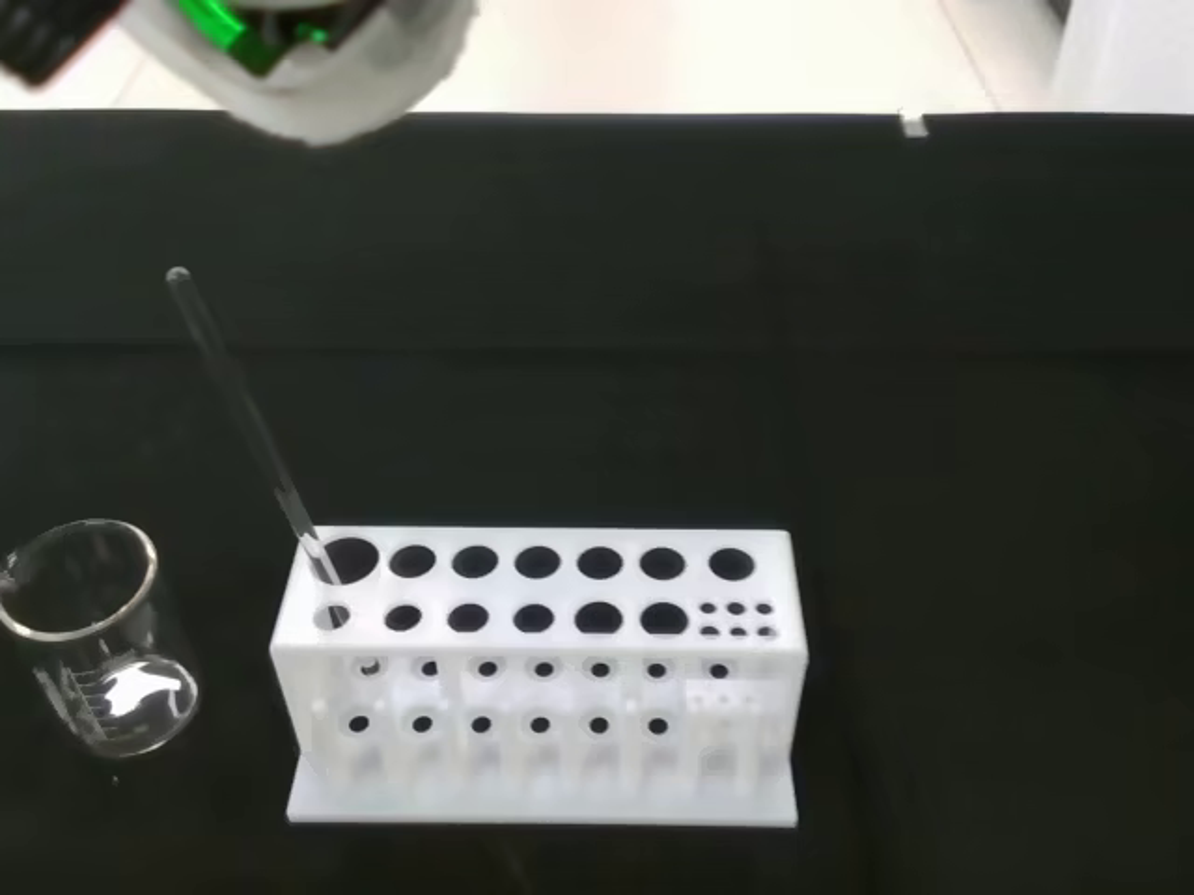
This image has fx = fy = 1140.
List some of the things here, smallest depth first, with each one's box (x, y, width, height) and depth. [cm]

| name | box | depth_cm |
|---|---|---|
| glass stirring rod | [166, 267, 175, 318] | 46.1 |
| white test tube rack | [271, 526, 537, 300] | 49.5 |
| glass beaker | [0, 520, 200, 237] | 53.5 |

